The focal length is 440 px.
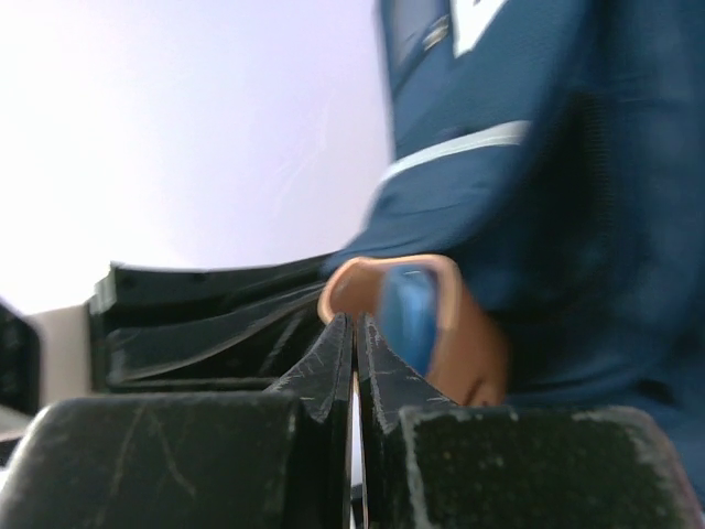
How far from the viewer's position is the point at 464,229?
14.0 centimetres

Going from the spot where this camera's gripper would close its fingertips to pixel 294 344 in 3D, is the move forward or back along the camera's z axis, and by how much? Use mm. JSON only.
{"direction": "forward", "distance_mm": 83}

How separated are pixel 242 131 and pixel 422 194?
0.542 meters

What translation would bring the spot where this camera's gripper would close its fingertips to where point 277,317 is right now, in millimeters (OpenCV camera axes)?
(-40, 5, 61)

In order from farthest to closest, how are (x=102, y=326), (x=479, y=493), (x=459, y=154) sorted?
1. (x=102, y=326)
2. (x=459, y=154)
3. (x=479, y=493)

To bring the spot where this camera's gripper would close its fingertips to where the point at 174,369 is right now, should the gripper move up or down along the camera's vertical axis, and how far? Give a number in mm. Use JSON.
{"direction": "down", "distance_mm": 25}

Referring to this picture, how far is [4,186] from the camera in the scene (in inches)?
22.93

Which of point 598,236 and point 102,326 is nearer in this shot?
point 598,236

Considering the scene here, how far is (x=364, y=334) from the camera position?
119mm

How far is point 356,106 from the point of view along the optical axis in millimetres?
657

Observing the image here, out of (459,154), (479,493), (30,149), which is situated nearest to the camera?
(479,493)

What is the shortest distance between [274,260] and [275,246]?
0.073 ft

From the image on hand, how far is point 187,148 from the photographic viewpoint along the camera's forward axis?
0.622 meters

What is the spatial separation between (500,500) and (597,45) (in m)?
0.161

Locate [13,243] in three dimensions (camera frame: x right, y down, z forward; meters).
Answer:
(-0.484, -0.040, 0.596)

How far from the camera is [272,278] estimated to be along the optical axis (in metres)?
0.216

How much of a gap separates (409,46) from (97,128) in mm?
475

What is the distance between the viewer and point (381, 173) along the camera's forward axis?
0.682 meters

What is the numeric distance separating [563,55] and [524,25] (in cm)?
1.9

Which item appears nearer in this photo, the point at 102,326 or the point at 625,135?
the point at 625,135

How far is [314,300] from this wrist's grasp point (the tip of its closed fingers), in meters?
0.071

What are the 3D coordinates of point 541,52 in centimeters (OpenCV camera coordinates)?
(5.7, -6.9, 13.5)

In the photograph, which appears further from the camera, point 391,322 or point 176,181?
point 176,181

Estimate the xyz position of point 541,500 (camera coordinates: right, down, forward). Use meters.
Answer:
(0.012, 0.016, 0.029)

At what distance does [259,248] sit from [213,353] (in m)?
0.482

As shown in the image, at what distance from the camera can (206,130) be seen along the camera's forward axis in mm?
623

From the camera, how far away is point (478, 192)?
137mm
